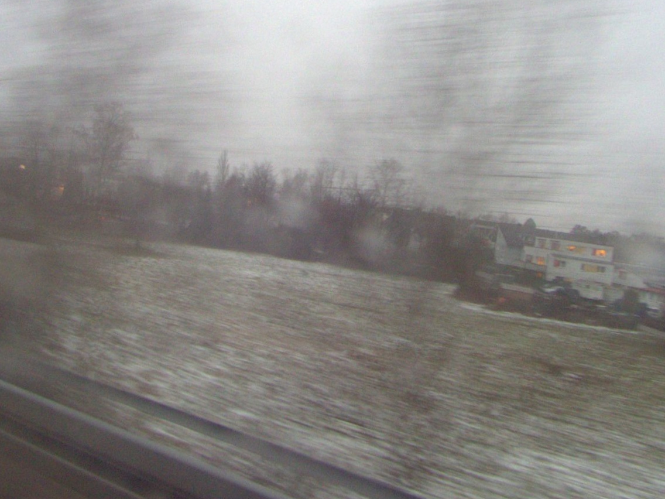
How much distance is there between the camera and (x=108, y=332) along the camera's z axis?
884 centimetres

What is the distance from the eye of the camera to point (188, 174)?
772 centimetres

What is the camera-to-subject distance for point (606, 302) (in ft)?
27.5

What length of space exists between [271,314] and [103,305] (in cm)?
300

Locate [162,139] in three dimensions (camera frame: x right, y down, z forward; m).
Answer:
(-2.21, -1.37, 7.40)

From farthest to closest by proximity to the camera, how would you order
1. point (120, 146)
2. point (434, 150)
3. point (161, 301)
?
point (434, 150) → point (161, 301) → point (120, 146)

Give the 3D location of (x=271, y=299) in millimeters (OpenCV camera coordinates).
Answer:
(-949, 749, 8963)

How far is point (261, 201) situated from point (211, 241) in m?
2.79

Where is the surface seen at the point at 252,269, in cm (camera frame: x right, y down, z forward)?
(-109, 26, 774)

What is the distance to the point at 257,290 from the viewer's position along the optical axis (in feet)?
30.5

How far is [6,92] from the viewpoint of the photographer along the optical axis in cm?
821

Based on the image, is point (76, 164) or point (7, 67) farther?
point (7, 67)

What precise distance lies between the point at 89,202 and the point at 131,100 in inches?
53.6

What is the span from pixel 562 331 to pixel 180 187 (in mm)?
5920

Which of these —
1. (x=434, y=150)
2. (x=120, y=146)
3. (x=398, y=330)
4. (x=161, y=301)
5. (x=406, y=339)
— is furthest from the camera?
(x=406, y=339)

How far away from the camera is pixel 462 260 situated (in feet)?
30.3

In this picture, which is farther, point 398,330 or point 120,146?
point 398,330

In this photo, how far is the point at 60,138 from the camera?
26.3 ft

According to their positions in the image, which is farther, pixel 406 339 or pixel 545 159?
pixel 406 339

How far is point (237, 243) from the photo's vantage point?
31.3 feet

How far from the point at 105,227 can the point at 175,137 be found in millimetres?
2024

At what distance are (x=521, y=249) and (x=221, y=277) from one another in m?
4.97

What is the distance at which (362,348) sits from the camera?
30.3 feet
